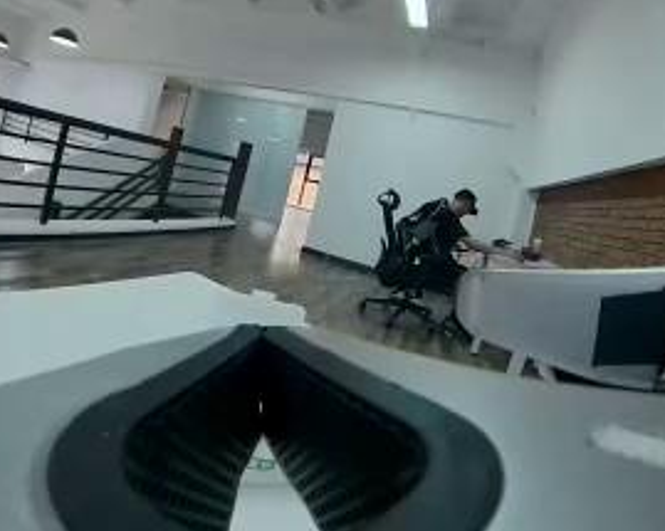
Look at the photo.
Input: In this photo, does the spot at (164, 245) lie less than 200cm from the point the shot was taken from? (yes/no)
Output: no
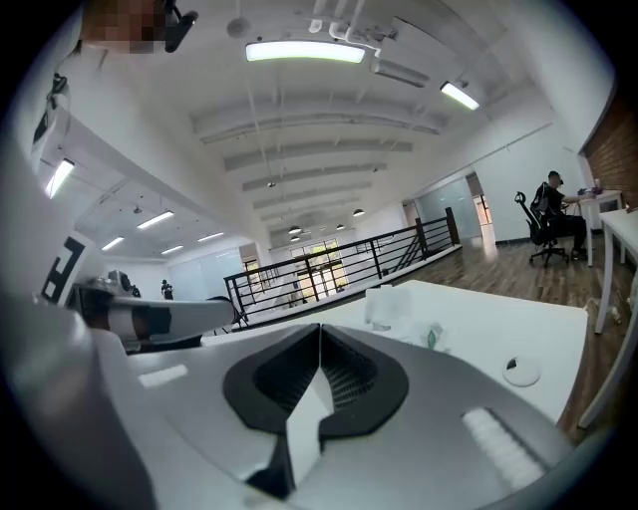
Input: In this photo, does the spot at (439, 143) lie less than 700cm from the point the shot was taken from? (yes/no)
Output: yes
